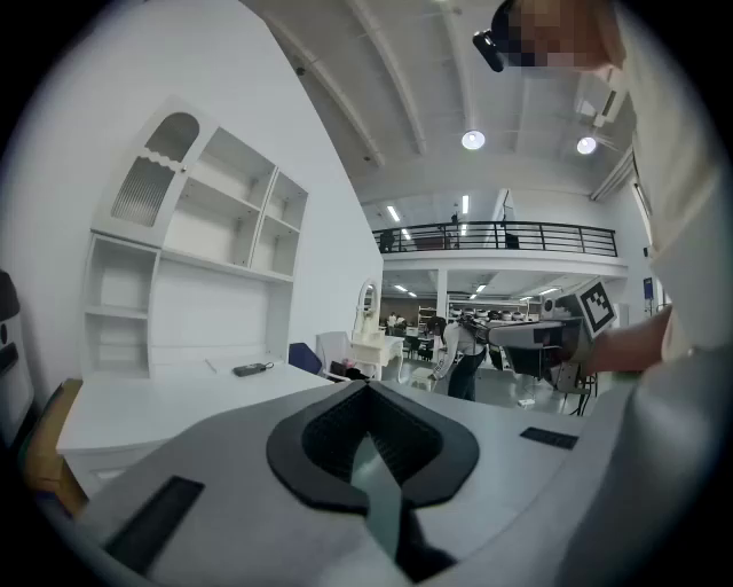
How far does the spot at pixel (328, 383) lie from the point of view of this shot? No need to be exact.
roughly 79 centimeters

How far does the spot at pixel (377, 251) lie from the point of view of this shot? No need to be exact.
roughly 289 centimeters

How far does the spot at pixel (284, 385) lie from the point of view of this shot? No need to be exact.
roughly 69 centimeters

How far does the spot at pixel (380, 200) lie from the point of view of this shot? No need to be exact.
roughly 528 centimeters

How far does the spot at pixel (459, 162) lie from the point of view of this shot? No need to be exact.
roughly 409 centimeters

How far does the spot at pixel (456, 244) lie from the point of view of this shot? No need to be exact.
roughly 437 centimeters

